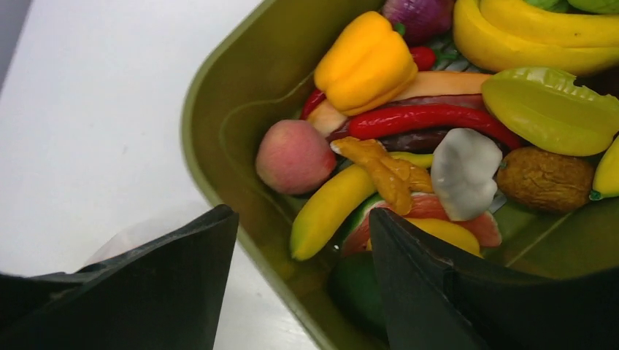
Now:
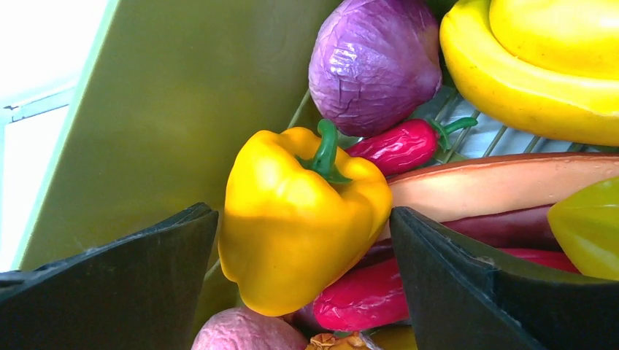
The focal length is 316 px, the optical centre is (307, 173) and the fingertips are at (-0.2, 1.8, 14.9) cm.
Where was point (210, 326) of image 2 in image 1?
[281, 126]
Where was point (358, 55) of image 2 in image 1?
out of view
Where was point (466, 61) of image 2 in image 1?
[465, 17]
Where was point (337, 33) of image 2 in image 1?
out of view
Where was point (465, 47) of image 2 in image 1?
[466, 8]
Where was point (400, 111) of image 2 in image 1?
[426, 34]
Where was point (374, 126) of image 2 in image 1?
[411, 38]
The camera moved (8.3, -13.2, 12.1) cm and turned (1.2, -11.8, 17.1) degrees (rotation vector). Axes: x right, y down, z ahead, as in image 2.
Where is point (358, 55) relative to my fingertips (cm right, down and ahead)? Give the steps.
Same point in image 1: out of view, so can't triangulate
Estimated depth: about 13.7 cm
Right of the camera = (x - centre x) * depth / focal length = (358 - 307) * 13.7 / 316 = 2.2 cm
Down from the camera = (y - centre y) * depth / focal length = (55 - 173) * 13.7 / 316 = -5.1 cm
Offset = (right, down, depth) - fingertips = (2.2, -5.1, 13.7) - (-0.2, 1.8, 14.9) = (2.4, -6.9, -1.2) cm
Between the fingers? no
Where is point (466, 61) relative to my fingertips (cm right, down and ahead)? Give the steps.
Same point in image 1: (465, 17)
Lens distortion: small
Corrected for the turn = (465, 17) rotated by (-1.2, 11.8, -17.1) degrees = (492, -47)
Shift in y = -47 - 61 = -108 px
Pixels from centre = -47 - 173 = -220 px
Depth = (focal length * move down - pixels from centre * move ahead) / shift = (316 * (-13.2) - (-220) * 12.1) / (-108) = (-4171.2 - (-2662)) / (-108) = -1509.2 / (-108) = 14.0 cm
Right of the camera: about 7.2 cm
Down from the camera: about -5.0 cm
Offset = (right, down, depth) - fingertips = (7.2, -5.0, 14.0) - (-0.2, 1.8, 14.9) = (7.4, -6.8, -0.9) cm
Between the fingers? no
